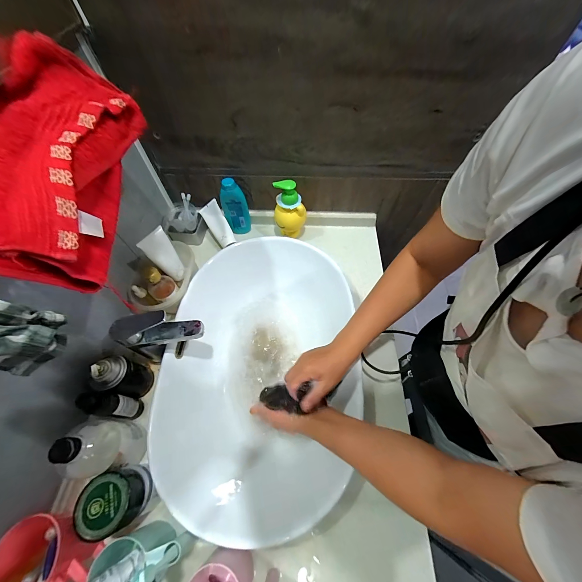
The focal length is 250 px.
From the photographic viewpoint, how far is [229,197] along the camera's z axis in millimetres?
630

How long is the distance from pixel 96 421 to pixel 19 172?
379mm

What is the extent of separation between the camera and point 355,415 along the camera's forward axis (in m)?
0.446

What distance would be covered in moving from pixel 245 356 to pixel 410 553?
44.7 cm

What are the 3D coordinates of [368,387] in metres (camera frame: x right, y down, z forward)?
(0.161, 0.202, 0.523)

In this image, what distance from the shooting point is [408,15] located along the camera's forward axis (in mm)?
376

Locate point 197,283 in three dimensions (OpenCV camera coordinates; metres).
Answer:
(-0.228, -0.019, 0.611)

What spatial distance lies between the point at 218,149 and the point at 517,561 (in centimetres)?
73.9

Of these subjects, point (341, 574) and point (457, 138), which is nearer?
point (341, 574)

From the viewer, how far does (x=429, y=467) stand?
278 millimetres

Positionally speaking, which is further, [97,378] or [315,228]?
[315,228]

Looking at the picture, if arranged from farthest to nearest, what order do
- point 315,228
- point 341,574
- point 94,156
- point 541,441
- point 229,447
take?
point 315,228 > point 229,447 > point 341,574 > point 94,156 > point 541,441

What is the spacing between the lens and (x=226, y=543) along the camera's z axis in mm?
356

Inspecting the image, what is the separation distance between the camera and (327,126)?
0.527 meters

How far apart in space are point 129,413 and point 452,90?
845 millimetres

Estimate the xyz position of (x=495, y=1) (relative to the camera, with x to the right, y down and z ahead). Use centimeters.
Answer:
(30.3, -42.7, 37.0)

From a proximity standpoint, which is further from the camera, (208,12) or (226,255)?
(226,255)

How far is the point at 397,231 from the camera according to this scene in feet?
2.478

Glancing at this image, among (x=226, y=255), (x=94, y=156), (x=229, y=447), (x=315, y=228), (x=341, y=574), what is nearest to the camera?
(x=94, y=156)

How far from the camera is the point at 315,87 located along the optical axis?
1.533 feet

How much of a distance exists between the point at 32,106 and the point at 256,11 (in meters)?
0.360

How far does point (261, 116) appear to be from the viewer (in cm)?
50.8

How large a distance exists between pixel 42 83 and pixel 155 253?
0.285 metres
